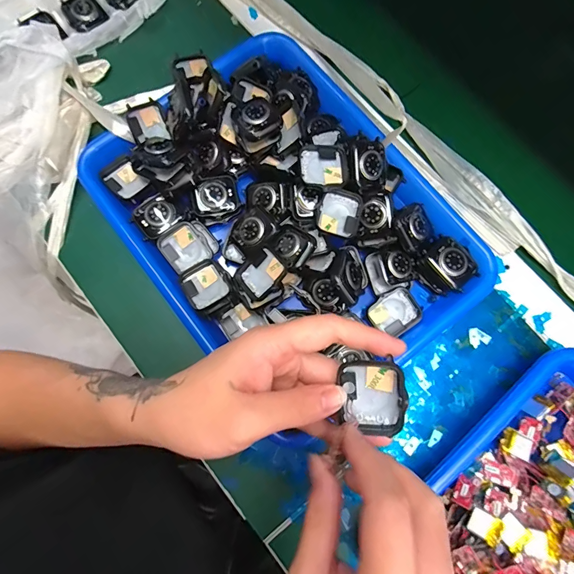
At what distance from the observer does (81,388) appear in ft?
0.773

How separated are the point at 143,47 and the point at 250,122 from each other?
184 mm

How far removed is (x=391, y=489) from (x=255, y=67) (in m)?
0.341

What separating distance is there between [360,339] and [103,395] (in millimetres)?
158

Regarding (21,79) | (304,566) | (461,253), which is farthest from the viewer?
(21,79)

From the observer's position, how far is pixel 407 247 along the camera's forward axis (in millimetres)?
317

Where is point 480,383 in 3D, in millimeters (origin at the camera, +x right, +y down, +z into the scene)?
(173, 86, 325)

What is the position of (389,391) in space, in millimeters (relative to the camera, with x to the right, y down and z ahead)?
(60, 61, 213)

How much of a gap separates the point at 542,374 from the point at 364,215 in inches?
7.69

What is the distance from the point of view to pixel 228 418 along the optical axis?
191 millimetres

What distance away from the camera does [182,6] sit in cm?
39.6

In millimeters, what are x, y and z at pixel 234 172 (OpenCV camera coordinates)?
(-50, -109, 347)

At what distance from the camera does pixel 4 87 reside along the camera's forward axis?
1.151 ft

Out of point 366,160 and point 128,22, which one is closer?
point 366,160

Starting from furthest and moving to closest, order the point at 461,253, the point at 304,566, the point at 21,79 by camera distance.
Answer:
the point at 21,79
the point at 461,253
the point at 304,566

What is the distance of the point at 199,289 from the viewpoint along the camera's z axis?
31.9cm

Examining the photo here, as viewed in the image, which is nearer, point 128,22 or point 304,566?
point 304,566

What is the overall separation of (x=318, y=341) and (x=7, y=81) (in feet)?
1.297

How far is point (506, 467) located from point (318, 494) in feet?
0.576

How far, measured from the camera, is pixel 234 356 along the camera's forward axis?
202 millimetres

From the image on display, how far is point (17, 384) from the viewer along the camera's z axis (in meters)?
0.265

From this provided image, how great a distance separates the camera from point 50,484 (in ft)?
0.830

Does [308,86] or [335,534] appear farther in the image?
[308,86]
